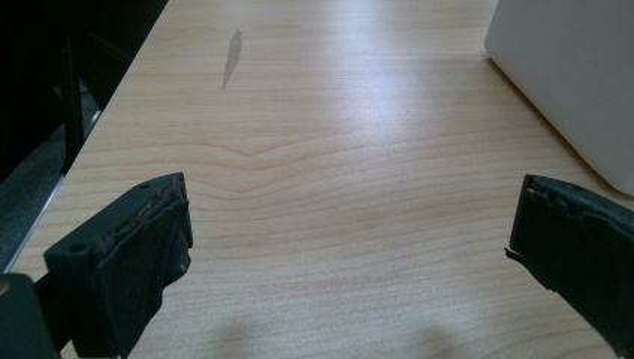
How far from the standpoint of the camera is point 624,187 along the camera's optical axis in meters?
0.155

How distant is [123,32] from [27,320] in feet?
4.224

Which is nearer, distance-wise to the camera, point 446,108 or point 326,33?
point 446,108

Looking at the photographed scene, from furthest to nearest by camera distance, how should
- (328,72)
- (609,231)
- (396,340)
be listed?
(328,72), (396,340), (609,231)

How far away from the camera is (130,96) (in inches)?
8.17

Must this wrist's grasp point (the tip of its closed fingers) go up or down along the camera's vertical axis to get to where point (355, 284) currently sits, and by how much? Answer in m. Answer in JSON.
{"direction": "down", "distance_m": 0.033}

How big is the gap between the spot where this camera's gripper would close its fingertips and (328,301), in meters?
0.038

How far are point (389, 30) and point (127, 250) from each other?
11.07 inches

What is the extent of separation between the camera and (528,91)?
0.677 feet

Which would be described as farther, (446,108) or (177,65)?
(177,65)

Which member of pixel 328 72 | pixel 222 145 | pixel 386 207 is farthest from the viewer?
pixel 328 72

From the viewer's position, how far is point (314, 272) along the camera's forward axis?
0.127 metres

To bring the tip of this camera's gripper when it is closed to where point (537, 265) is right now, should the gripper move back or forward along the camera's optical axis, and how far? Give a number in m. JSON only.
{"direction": "back", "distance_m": 0.030}

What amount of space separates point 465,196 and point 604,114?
8.2 centimetres

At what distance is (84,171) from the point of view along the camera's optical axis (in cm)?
16.2

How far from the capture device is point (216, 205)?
149 millimetres

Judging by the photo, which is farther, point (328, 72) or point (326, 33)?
point (326, 33)

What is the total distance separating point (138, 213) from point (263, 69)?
0.189 meters

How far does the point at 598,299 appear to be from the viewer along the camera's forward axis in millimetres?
69

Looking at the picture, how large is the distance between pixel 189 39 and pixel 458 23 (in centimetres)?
23.8

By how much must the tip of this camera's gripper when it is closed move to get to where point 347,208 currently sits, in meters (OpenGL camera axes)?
(0.004, -0.006, -0.036)

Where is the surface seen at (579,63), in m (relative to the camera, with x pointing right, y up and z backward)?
(0.138, 0.061, -0.169)

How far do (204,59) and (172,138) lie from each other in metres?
0.092

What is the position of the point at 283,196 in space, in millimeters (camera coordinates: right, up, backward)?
(-16, -8, -154)

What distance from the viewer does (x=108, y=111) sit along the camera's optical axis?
0.196m

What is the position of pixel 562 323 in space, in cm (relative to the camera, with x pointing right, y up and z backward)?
(8.8, -5.2, -11.5)

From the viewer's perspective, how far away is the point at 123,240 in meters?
0.061
